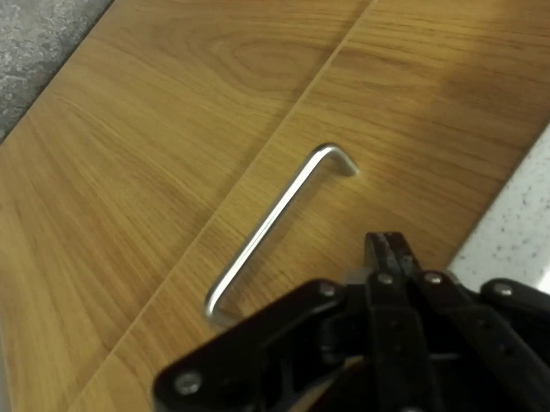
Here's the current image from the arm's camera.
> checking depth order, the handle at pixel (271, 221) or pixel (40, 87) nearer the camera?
That would be the handle at pixel (271, 221).
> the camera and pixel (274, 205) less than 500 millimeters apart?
yes
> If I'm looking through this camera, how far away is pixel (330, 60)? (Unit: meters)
It's about 0.289 meters away.
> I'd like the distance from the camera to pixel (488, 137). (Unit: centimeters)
That's 18.8 centimeters.
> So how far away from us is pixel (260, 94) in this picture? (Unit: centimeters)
Depth: 32.5 centimeters.
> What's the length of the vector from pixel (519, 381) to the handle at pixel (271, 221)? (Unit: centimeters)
15.3 centimeters or so.
